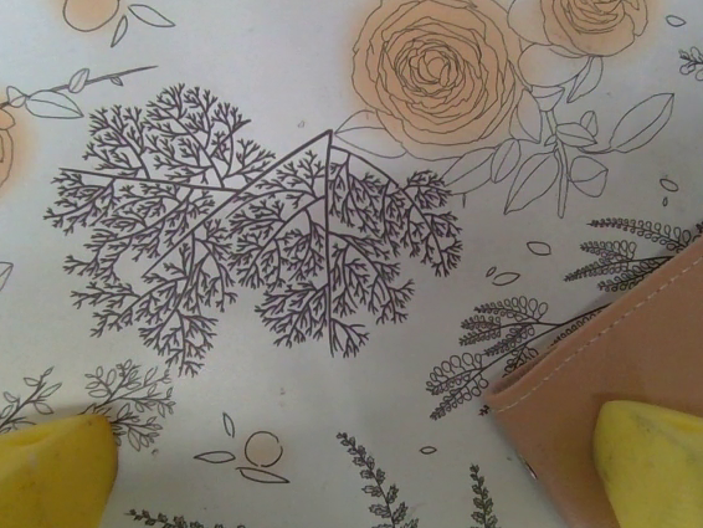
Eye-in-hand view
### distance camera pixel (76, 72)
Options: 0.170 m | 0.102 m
0.102 m

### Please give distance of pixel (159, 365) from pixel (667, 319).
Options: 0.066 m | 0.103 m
0.103 m

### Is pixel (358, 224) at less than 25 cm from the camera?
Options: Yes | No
Yes

